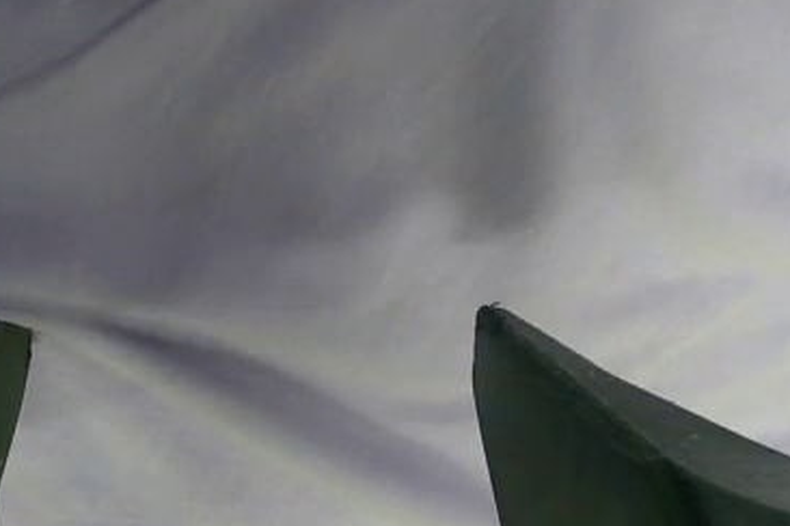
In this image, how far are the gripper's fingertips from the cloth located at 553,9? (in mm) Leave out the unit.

73

